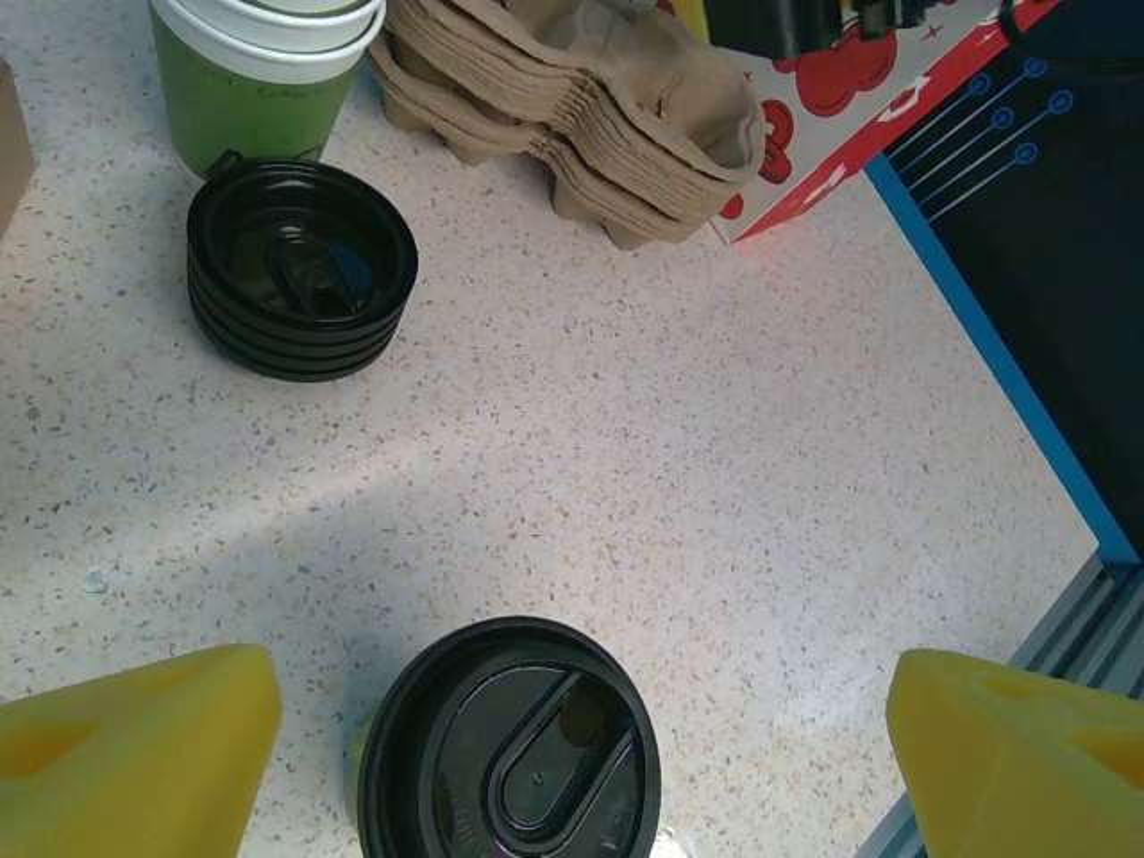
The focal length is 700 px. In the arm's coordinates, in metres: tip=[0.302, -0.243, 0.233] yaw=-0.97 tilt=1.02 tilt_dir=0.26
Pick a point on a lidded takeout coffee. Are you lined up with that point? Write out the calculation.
Lidded takeout coffee: at (510, 748)
Going straight down, the gripper lands at: (381, 725)
Error right in the image ≈ 0.032 m
Error up in the image ≈ -0.005 m
Image right, in the arm's axes = (cos(yaw), sin(yaw)) = (cos(-0.97), sin(-0.97)) = (0.565, -0.825)
Image up, in the arm's axes = (-sin(yaw), cos(yaw)) = (0.825, 0.565)
Move = error right × image right + error up × image up = 0.032 × (0.565, -0.825) + (-0.005) × (0.825, 0.565) = (0.014, -0.029) m
Goal = tip + move = (0.302, -0.243) + (0.014, -0.029) = (0.316, -0.272) m
Distance to move = √(0.014² + (-0.029)²) = 0.032 m
Lined up (within 0.02 m)? 0.032 ≥ 0.02, so no
